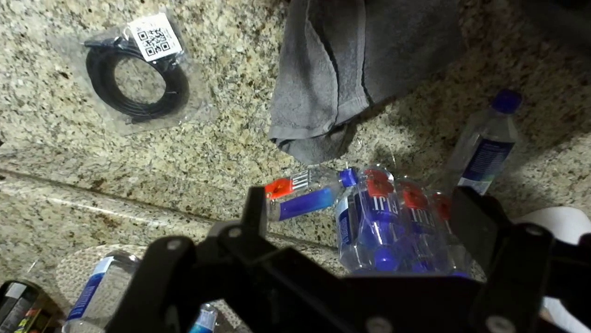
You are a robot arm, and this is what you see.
| depth at the spot at x=44, y=245 (centimeters) | 60.4 |
| depth at the grey towel at x=353, y=58 (centimeters) | 40.7 |
| depth at the spot at x=78, y=145 (centimeters) | 60.4 |
| depth at the spot at x=131, y=166 (centimeters) | 62.9 |
| depth at the spot at x=77, y=262 (centimeters) | 62.9 |
| depth at the spot at x=193, y=90 (centimeters) | 52.3 |
| viewer distance to the spot at x=434, y=145 (centimeters) | 56.8 |
| range to the spot at x=27, y=40 (centimeters) | 48.7 |
